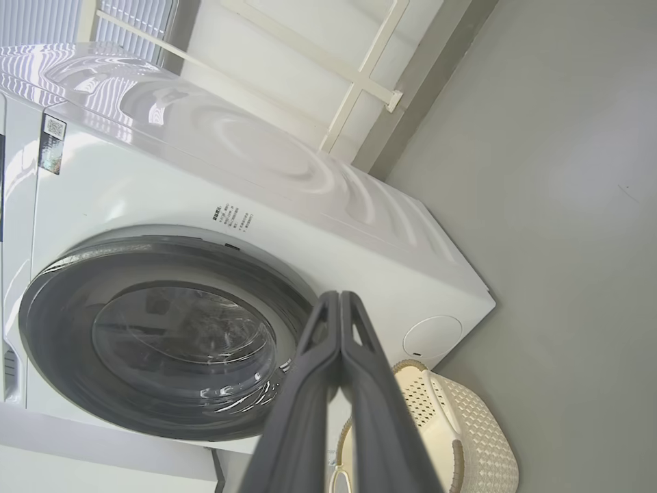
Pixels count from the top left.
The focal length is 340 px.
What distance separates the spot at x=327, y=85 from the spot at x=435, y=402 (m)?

Around 0.974 m

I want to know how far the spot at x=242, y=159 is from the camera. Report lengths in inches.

Around 19.1 in

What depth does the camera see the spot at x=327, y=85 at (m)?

Around 1.067 m

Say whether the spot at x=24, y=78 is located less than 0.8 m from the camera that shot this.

Yes

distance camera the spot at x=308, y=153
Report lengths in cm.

Around 67.1 cm

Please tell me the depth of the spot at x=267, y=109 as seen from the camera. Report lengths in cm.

Around 109.0 cm

